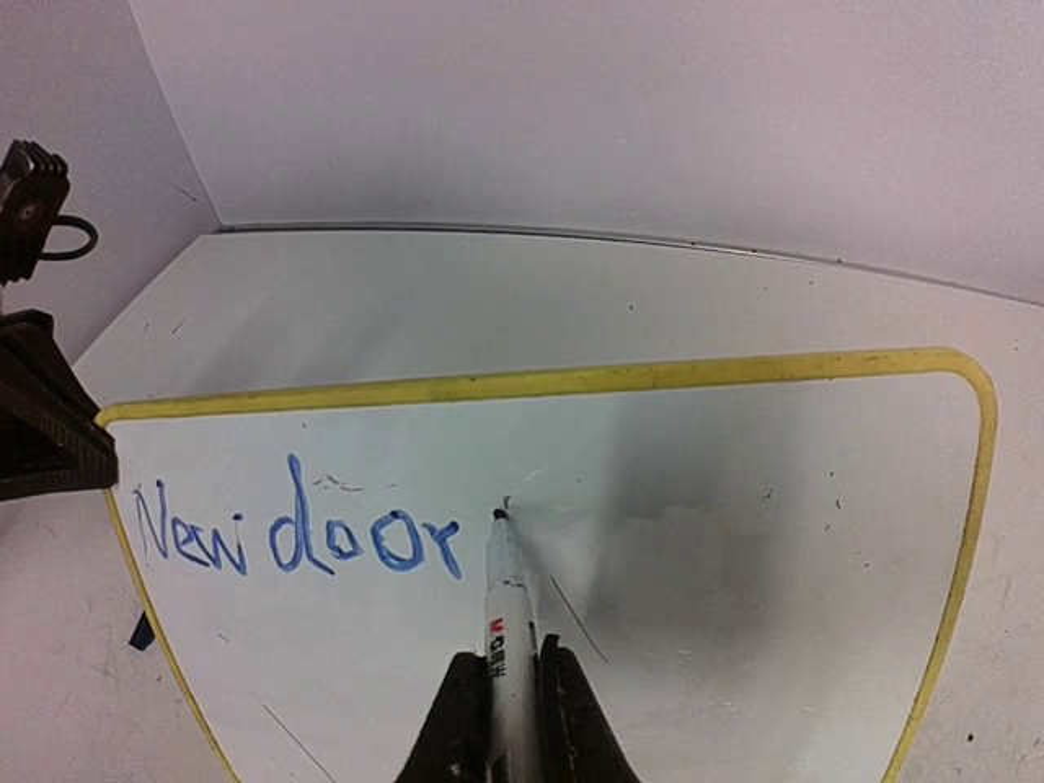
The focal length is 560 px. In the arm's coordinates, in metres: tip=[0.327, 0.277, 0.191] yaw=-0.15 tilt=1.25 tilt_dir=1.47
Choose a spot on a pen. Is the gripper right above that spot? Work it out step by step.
Pen: pixel (508, 620)
Going straight down, the gripper lands at: (578, 780)
Gap right in the picture ≈ -0.003 m
Gap up in the picture ≈ 0.011 m
Picture right, in the arm's axes = (cos(yaw), sin(yaw)) = (cos(-0.15), sin(-0.15)) = (0.989, -0.149)
Picture up, in the arm's axes = (-sin(yaw), cos(yaw)) = (0.149, 0.989)
Move = gap right × picture right + gap up × picture up = -0.003 × (0.989, -0.149) + 0.011 × (0.149, 0.989) = (-0.001, 0.011) m
Goal = tip + move = (0.327, 0.277) + (-0.001, 0.011) = (0.326, 0.288) m
Length of the move = √((-0.001)² + 0.011²) = 0.011 m
Lined up (within 0.02 m)? 0.011 < 0.02, so yes
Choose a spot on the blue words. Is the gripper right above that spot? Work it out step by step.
Blue words: pixel (302, 539)
Going straight down, the gripper lands at: (578, 780)
Gap right in the picture ≈ -0.073 m
Gap up in the picture ≈ 0.055 m
Picture right, in the arm's axes = (cos(yaw), sin(yaw)) = (cos(-0.15), sin(-0.15)) = (0.989, -0.149)
Picture up, in the arm's axes = (-sin(yaw), cos(yaw)) = (0.149, 0.989)
Move = gap right × picture right + gap up × picture up = -0.073 × (0.989, -0.149) + 0.055 × (0.149, 0.989) = (-0.064, 0.065) m
Goal = tip + move = (0.327, 0.277) + (-0.064, 0.065) = (0.263, 0.342) m
Length of the move = √((-0.064)² + 0.065²) = 0.091 m
Lined up (within 0.02 m)? 0.091 ≥ 0.02, so no
